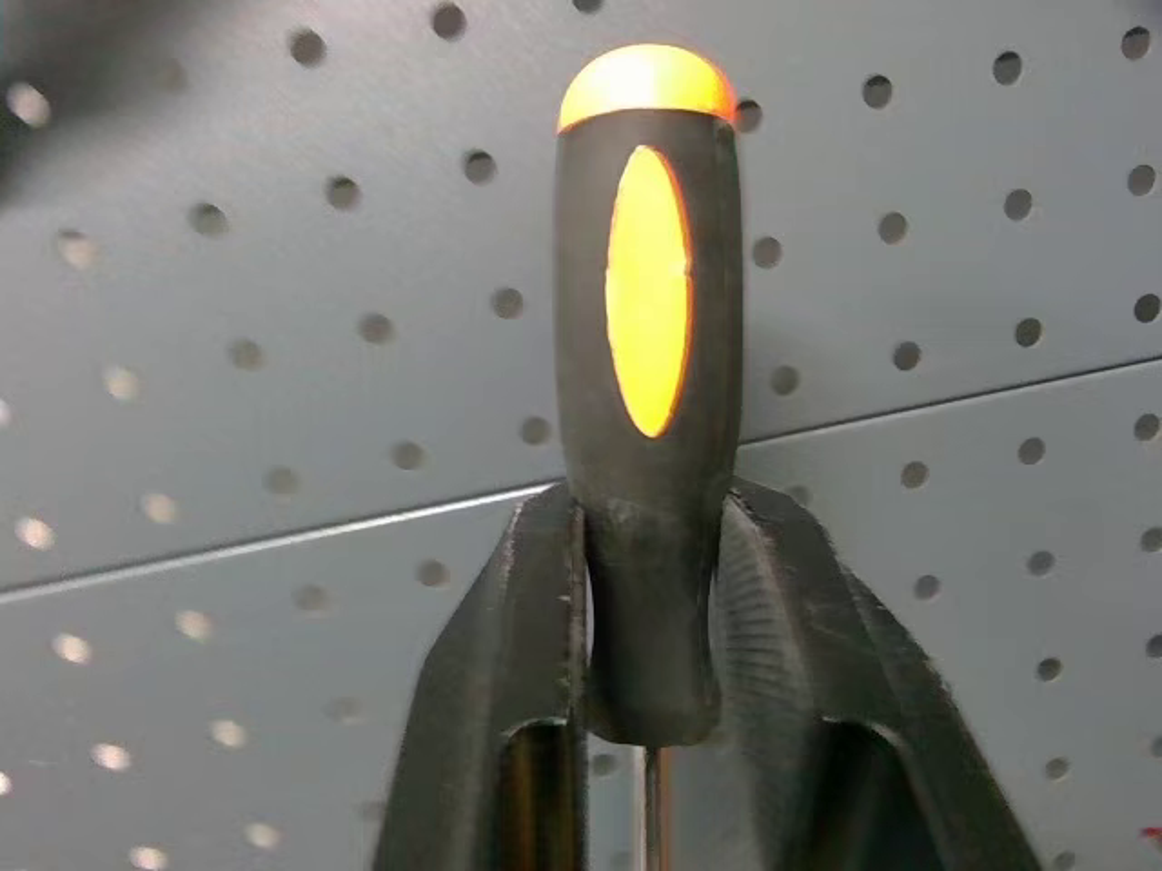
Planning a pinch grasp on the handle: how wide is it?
About 0.022 m.

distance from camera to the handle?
Approximately 0.082 m.

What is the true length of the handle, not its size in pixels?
About 0.086 m.

